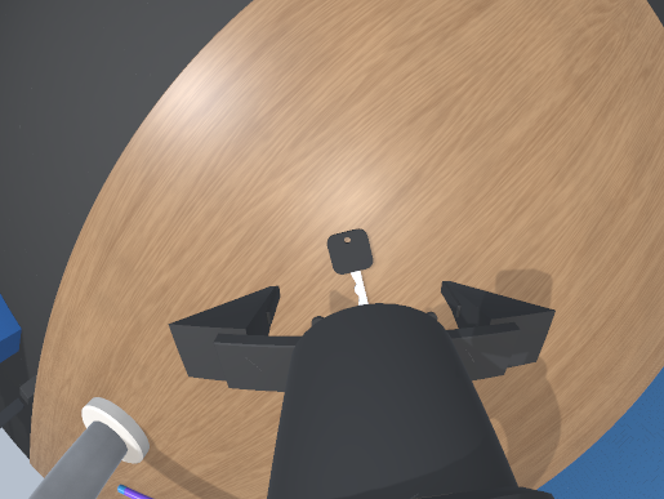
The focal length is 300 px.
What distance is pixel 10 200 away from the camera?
0.890m

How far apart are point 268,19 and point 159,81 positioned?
0.901 metres

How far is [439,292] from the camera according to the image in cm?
19.3

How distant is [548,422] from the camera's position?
22.1 cm

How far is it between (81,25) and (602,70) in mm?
1624

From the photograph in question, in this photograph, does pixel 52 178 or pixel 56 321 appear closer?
pixel 56 321

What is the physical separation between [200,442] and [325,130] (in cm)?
30.1

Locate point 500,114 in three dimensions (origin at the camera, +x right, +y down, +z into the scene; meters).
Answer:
(0.111, -0.090, 0.164)

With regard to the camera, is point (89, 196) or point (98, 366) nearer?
point (98, 366)

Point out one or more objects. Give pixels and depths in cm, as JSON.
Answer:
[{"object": "key", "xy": [351, 257], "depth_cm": 18.6}]

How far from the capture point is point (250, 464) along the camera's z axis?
0.242 metres

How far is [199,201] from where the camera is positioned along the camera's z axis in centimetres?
18.6

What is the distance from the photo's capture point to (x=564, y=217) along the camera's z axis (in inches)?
6.94

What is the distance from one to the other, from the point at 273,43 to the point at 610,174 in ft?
0.902

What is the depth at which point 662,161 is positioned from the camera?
0.156 m

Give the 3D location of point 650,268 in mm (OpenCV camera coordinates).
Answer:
(318, 22, 180)

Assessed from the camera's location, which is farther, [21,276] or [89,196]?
[21,276]

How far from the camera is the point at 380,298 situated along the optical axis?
195 millimetres
